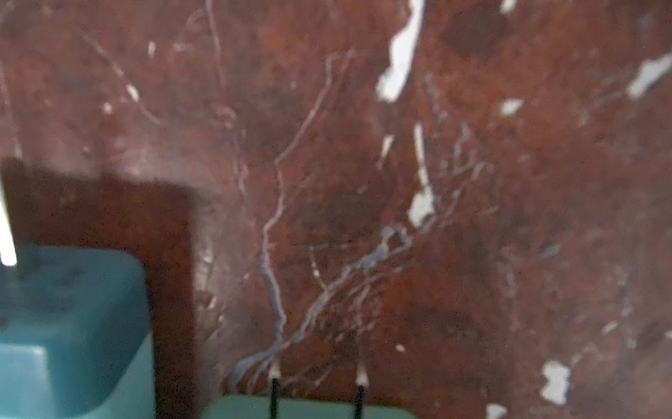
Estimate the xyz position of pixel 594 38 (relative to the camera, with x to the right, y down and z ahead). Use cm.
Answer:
(3.6, -2.2, 7.1)

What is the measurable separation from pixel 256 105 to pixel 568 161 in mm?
49

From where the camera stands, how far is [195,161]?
0.242 ft

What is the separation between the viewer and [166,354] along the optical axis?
8.2cm

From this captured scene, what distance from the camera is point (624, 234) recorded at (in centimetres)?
7.8

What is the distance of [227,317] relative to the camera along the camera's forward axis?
0.081 m

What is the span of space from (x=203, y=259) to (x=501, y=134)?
0.052 metres

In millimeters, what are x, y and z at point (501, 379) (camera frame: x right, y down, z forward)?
(30, 30, 84)

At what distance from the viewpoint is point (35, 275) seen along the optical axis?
0.062 metres

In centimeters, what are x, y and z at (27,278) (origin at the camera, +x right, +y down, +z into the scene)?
(-4.4, 0.9, 6.1)

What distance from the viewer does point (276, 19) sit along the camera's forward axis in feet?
0.227

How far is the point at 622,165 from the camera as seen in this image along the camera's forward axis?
2.96 inches

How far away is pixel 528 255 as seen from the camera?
0.078m

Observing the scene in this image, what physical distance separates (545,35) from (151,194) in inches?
2.52

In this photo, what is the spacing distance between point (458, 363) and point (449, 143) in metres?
0.038

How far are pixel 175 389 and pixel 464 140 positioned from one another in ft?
0.221

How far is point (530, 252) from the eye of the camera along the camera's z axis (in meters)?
0.078

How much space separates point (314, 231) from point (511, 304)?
0.036 meters
